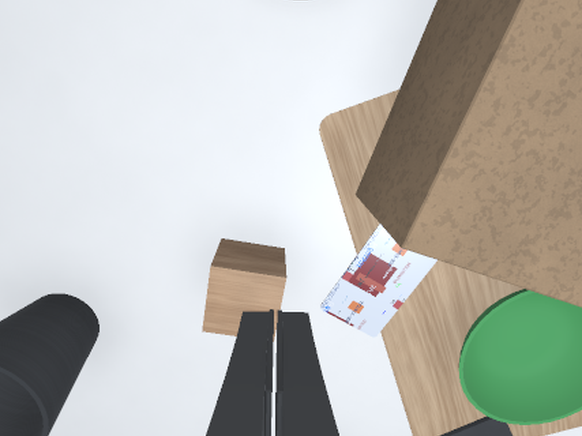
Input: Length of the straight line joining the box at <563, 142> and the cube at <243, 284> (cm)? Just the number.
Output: 17.3
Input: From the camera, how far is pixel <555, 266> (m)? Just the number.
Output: 0.168
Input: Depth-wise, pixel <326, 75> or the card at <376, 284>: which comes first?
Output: pixel <326, 75>
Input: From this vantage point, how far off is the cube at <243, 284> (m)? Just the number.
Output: 0.223
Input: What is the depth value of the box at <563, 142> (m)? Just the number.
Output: 0.151
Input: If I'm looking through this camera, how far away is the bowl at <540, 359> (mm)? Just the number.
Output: 302
